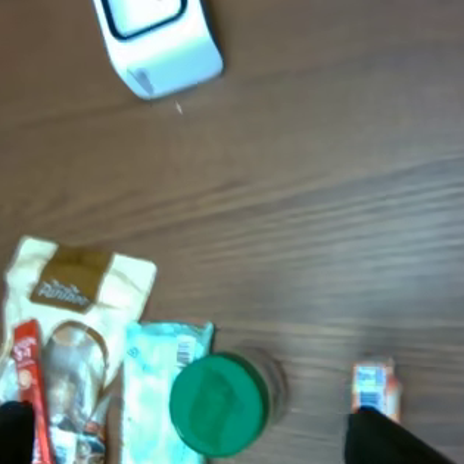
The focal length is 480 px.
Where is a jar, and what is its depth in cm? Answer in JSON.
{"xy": [215, 405], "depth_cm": 31.3}
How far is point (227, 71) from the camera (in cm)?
43.3
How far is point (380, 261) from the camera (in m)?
0.363
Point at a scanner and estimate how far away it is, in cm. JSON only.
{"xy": [153, 25], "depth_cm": 39.0}
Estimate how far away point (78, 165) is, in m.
0.481
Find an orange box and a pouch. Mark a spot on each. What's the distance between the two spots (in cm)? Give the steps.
Orange box: at (373, 388), depth ≈ 30.6 cm
Pouch: at (80, 285), depth ≈ 43.8 cm
Gap across the image ≈ 22.6 cm
Depth gap = 43.8 − 30.6 = 13.2 cm
Distance = √(gap across the image² + depth gap²) = √(22.6² + 13.2²) = 26.2 cm
